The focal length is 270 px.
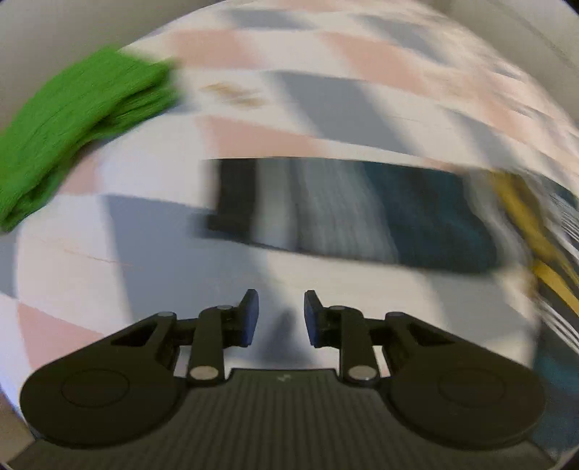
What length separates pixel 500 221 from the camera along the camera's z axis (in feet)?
0.831

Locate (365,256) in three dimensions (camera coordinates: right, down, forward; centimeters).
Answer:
(6.7, 2.1, 21.5)

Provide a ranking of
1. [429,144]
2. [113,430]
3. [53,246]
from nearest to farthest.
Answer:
[113,430] < [53,246] < [429,144]

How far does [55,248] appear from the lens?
175mm

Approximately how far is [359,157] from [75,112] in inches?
12.22

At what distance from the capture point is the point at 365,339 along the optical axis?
78mm

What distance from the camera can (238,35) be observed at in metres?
0.352

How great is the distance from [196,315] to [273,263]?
69mm

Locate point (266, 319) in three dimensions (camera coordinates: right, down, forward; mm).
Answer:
(-12, 62, 181)

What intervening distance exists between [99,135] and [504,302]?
47.7cm

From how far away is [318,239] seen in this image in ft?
0.708

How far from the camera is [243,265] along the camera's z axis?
197mm

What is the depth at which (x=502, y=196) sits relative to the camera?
274 millimetres

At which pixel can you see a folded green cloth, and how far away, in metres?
[79,126], 0.196 metres

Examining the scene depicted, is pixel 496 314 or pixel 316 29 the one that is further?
pixel 316 29

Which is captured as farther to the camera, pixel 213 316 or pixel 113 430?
pixel 213 316

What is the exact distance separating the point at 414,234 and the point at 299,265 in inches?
4.46

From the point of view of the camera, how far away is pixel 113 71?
0.223 meters
